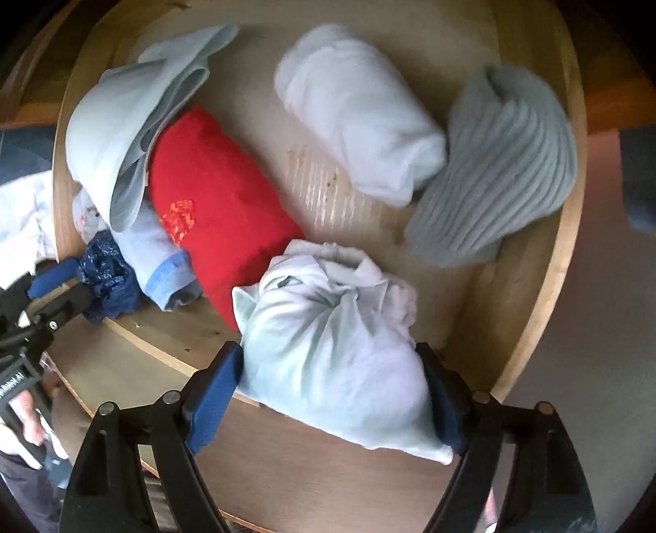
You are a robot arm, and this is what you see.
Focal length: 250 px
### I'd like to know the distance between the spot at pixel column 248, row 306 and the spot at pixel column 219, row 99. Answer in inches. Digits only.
4.4

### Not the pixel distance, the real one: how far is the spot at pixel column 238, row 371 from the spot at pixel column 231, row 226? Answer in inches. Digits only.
2.6

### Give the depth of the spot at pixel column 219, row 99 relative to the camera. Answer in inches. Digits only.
4.0

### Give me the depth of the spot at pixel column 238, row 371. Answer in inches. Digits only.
3.9

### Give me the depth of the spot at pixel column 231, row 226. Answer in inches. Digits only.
4.4

